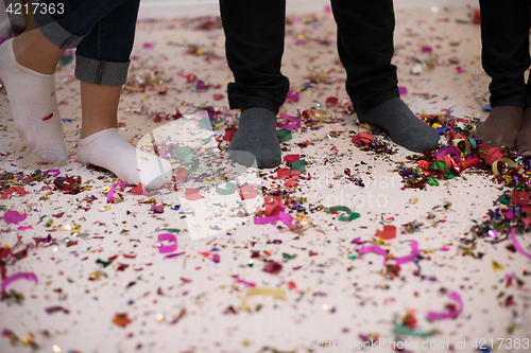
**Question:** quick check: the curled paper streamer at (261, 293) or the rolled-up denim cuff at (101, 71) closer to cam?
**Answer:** the curled paper streamer

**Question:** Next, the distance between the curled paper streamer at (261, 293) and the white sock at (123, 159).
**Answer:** 0.51 m

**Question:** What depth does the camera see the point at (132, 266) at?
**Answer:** 1.11 m

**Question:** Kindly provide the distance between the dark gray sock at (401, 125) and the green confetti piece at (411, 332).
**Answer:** 0.66 m

